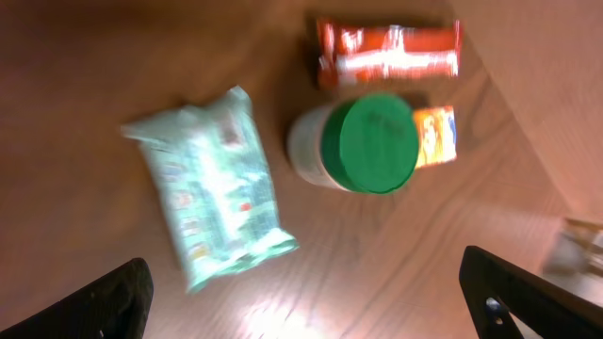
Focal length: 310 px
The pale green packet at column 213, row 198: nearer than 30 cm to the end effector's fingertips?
Yes.
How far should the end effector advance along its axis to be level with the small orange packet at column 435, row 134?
It's 21.2 cm.
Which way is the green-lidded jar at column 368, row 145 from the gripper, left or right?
My answer: right.
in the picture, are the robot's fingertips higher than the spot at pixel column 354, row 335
Yes.
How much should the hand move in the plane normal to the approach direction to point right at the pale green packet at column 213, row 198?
Shift 6.5 cm left and 4.5 cm down.
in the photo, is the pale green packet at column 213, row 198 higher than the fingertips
Yes.
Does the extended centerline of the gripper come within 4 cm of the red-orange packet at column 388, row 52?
No.
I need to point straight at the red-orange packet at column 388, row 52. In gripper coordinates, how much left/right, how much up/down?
Move 8.0 cm right and 5.2 cm up.
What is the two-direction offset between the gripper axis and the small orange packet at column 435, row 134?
Go 13.1 cm right and 2.1 cm down.
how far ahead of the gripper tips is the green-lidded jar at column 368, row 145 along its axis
I'd say 11.5 cm.
